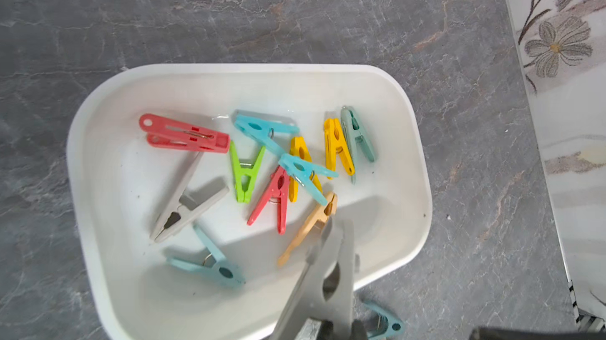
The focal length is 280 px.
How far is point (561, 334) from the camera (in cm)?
13.1
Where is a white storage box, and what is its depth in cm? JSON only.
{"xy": [174, 320], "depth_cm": 18.8}
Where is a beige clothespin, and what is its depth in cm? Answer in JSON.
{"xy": [313, 221], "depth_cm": 25.1}
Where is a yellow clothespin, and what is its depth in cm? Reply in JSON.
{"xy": [332, 127], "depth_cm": 27.1}
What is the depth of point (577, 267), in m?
0.58
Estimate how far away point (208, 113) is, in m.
0.22
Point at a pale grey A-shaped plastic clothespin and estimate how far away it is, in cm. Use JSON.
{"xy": [182, 211], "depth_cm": 20.0}
